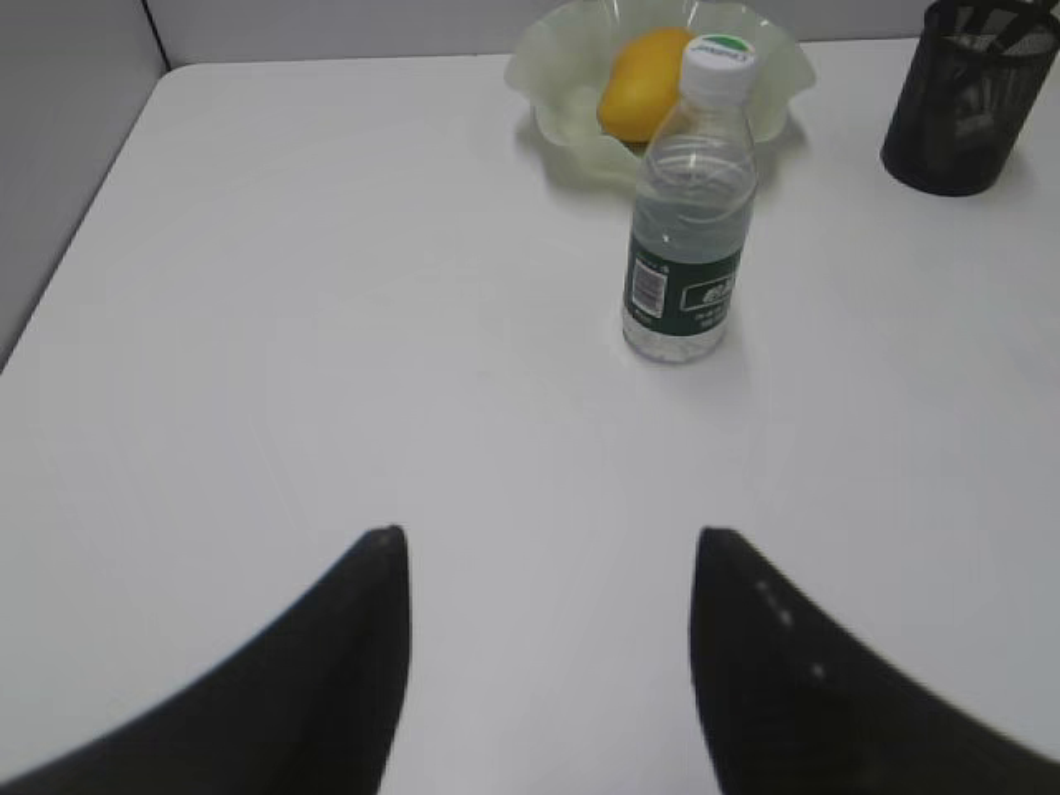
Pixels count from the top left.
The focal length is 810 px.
the bottle span across: 2 inches
range to the bottle: 15 inches
the bottle overall length: 7 inches
